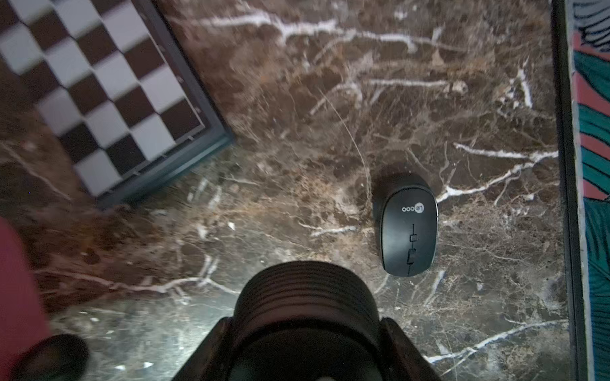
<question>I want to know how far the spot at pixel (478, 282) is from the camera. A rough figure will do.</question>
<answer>about 25 centimetres</answer>
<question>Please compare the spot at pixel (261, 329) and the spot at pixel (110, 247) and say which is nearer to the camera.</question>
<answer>the spot at pixel (261, 329)</answer>
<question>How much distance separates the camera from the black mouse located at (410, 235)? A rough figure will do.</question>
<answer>about 21 centimetres</answer>
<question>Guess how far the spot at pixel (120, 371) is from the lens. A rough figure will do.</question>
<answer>about 23 centimetres</answer>
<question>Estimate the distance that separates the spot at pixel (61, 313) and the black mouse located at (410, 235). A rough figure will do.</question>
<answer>about 36 centimetres</answer>
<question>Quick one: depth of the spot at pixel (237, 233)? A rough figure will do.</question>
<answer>about 23 centimetres</answer>
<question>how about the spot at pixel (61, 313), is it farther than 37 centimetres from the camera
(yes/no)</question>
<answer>no</answer>
